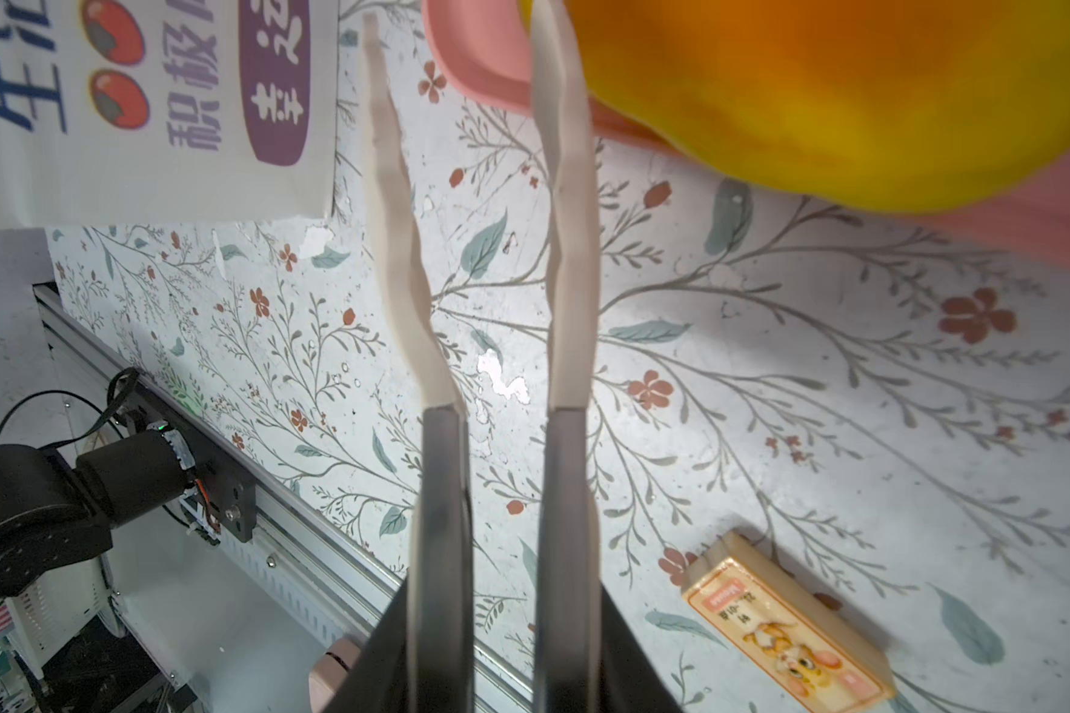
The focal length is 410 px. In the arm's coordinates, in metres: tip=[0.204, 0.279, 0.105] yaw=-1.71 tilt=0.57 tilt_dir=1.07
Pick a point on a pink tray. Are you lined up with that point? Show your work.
Pink tray: pixel (468, 51)
Spot straight below the gripper: (609, 428)
Gap right in the picture ~ -0.060 m
Gap up in the picture ~ 0.135 m
Picture right, in the arm's axes = (cos(yaw), sin(yaw)) = (cos(-1.71), sin(-1.71)) = (-0.139, -0.990)
Picture up, in the arm's axes = (-sin(yaw), cos(yaw)) = (0.990, -0.139)
Move = gap right * picture right + gap up * picture up = -0.060 * (-0.139, -0.990) + 0.135 * (0.990, -0.139) = (0.142, 0.041) m
Target = tip + move = (0.204, 0.279) + (0.142, 0.041) = (0.346, 0.320) m
Length of the move = sqrt(0.142**2 + 0.041**2) = 0.148 m
Lined up (within 0.02 m)? 0.148 >= 0.02, so no
